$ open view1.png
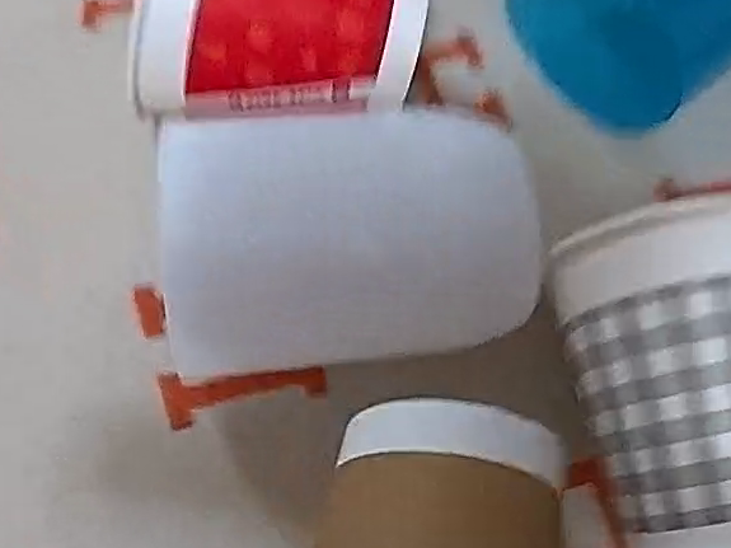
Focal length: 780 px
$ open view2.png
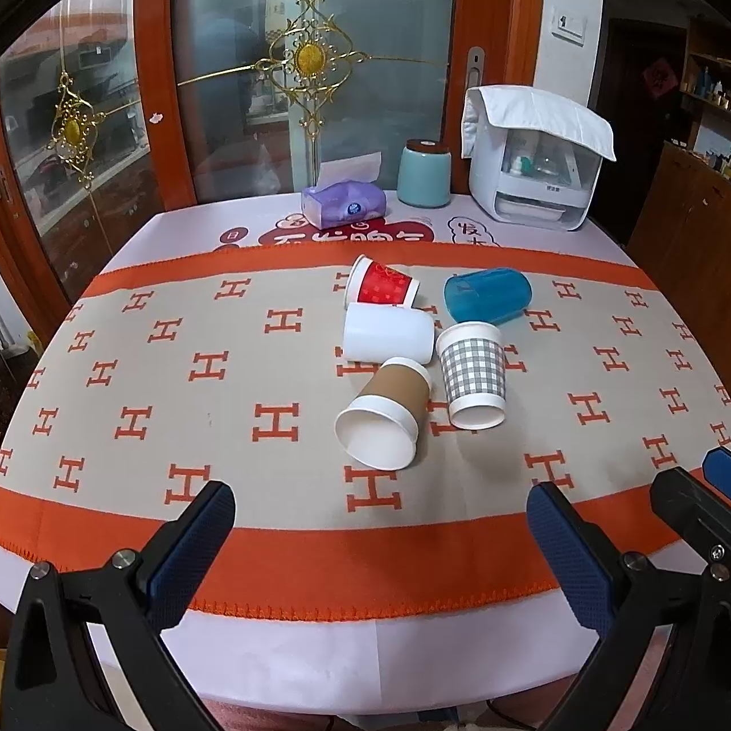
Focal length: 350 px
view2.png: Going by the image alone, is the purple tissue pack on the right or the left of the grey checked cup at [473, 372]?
Left.

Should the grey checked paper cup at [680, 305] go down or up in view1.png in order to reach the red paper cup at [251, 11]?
Up.

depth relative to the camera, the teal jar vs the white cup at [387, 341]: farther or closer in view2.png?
Farther.

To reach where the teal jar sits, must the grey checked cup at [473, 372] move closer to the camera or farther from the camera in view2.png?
Farther.

